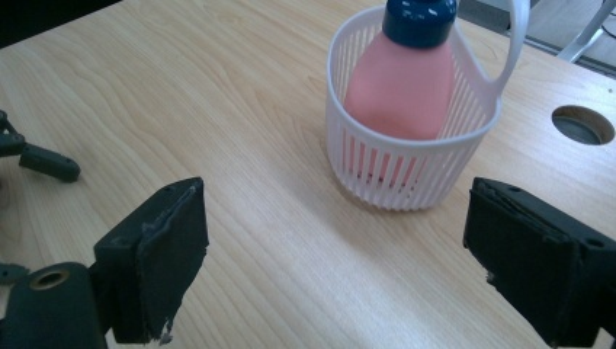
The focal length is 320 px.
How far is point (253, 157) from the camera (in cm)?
27.9
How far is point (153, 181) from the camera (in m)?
0.27
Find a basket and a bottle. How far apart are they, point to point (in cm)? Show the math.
Basket: at (417, 166), depth ≈ 18.1 cm
Bottle: at (401, 82), depth ≈ 18.0 cm
Offset in the image plane ≈ 4.9 cm
Depth offset = 18.1 - 18.0 = 0.1 cm
Straight-line distance = √(offset in the image plane² + depth offset²) = √(4.9² + 0.1²) = 4.9 cm
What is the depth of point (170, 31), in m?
0.40
